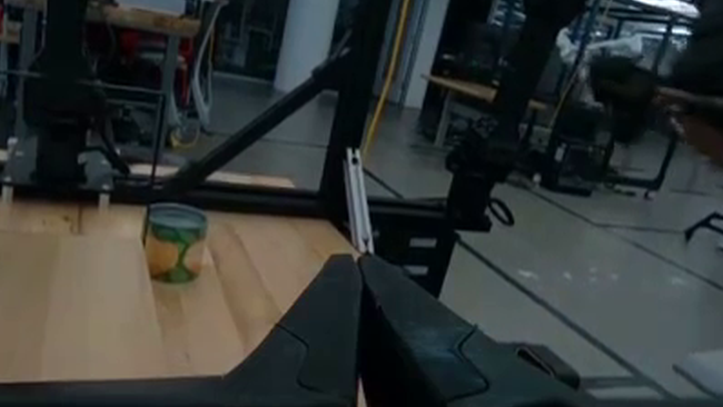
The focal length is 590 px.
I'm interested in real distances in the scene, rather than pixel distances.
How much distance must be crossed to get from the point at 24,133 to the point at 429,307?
0.833m

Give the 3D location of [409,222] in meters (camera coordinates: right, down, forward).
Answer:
(0.071, 0.029, 0.918)

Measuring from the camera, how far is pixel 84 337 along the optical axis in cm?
40.7

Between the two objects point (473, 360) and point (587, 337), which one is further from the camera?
point (587, 337)

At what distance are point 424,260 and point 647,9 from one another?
4.962 metres

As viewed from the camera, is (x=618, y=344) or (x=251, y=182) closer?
(x=251, y=182)

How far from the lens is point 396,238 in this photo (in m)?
0.913

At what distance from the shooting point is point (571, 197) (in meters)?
5.817

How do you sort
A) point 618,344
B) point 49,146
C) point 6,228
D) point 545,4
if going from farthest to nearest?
point 618,344
point 545,4
point 49,146
point 6,228

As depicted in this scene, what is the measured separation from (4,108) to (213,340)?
148.78 inches

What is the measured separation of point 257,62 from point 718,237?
4343 mm

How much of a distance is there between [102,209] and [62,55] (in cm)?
18.6

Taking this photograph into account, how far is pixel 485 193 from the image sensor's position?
3.186ft

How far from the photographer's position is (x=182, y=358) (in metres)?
0.447

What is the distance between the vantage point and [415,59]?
541.0 cm

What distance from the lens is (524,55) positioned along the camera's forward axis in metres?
0.868

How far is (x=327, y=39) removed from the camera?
17.806 ft

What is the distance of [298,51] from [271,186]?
4752 mm

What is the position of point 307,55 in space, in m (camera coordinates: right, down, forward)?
(-0.510, -1.377, 5.425)

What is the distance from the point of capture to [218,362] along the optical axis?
1.490ft

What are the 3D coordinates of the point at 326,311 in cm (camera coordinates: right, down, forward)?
(-0.5, 1.5, 8.1)

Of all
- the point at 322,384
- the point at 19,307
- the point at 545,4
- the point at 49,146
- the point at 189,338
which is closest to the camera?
the point at 322,384

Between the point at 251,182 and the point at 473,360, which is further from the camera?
the point at 251,182
